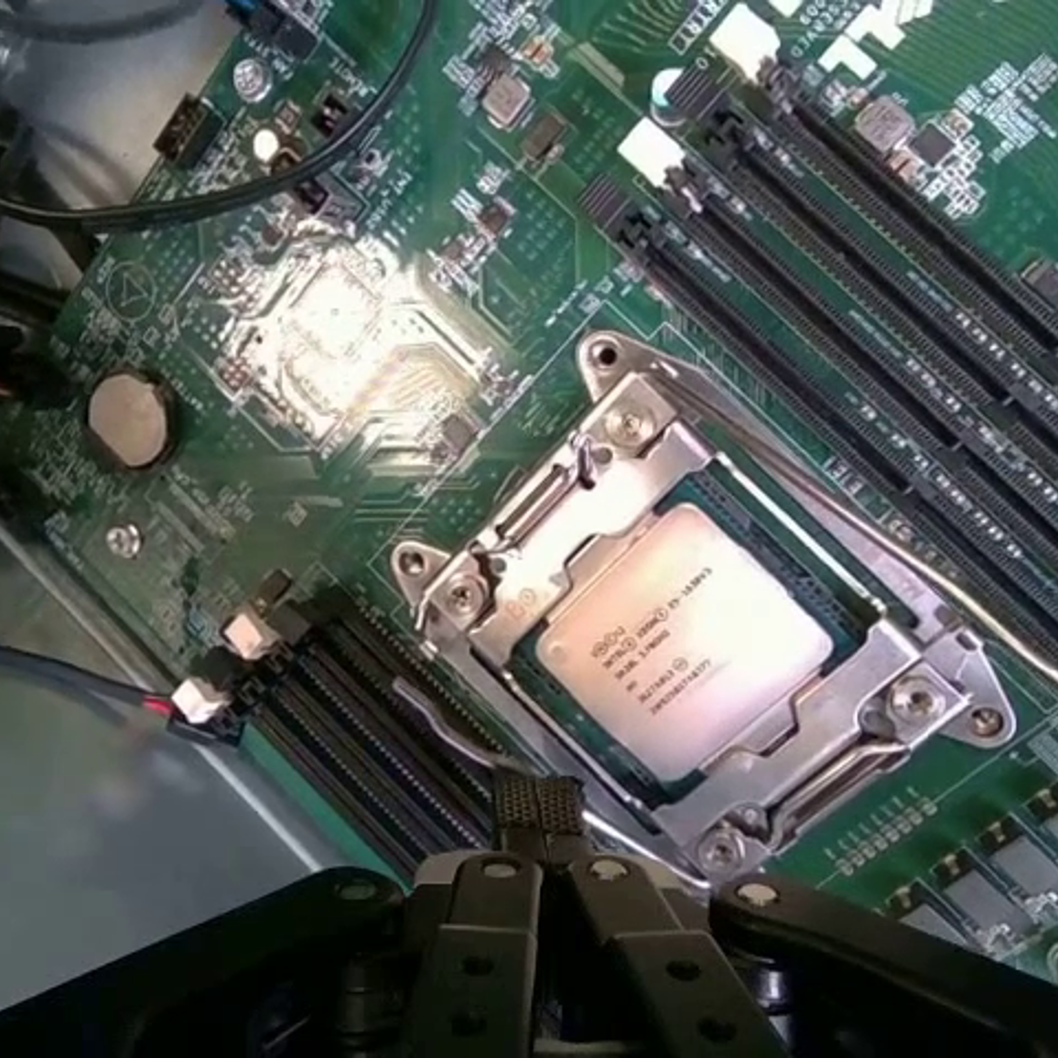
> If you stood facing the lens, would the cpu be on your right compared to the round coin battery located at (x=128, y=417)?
no
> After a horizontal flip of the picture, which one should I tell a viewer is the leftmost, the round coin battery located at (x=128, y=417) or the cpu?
the cpu
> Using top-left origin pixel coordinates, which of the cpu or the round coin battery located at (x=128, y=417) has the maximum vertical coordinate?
the cpu
